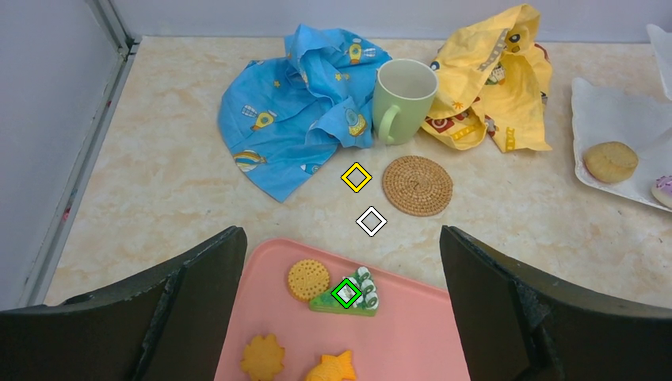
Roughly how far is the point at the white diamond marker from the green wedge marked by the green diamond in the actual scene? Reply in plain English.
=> Close to 4.7 inches.
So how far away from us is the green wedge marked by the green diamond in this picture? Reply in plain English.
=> I'd estimate 13.8 inches.
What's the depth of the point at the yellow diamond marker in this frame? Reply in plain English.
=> I'd say 18.9 inches.
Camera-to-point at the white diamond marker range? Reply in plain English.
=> 17.5 inches, roughly.
